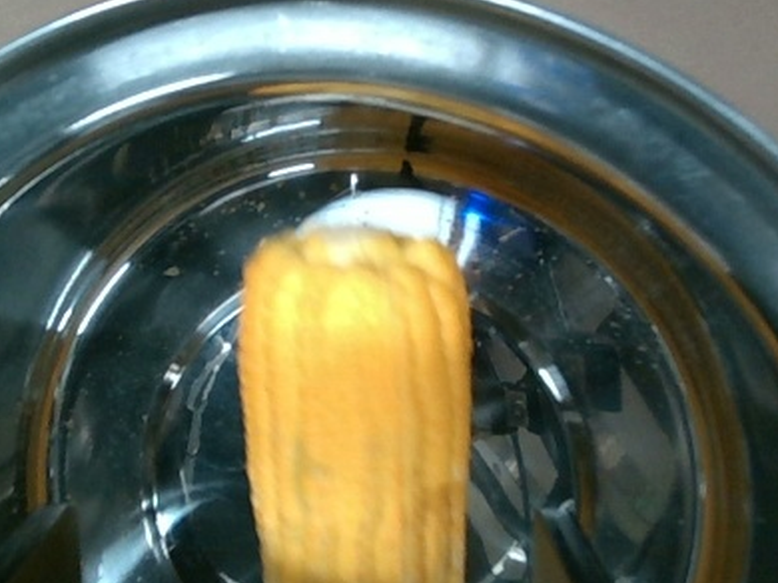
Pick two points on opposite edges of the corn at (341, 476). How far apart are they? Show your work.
Actual size ≈ 4.6 cm
Opposite edges: (250, 476), (467, 476)
Size in the image = 467 − 250 = 217 px
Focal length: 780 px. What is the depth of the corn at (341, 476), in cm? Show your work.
Distance from the camera = focal length × actual size ÷ size in the image = 780 × 4.6 ÷ 217 = 16.5 cm
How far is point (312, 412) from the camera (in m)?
0.156
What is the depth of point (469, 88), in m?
0.140
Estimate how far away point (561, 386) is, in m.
0.229
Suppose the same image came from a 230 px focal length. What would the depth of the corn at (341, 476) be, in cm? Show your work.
Distance from the camera = focal length × actual size ÷ size in the image = 230 × 4.6 ÷ 217 = 4.9 cm
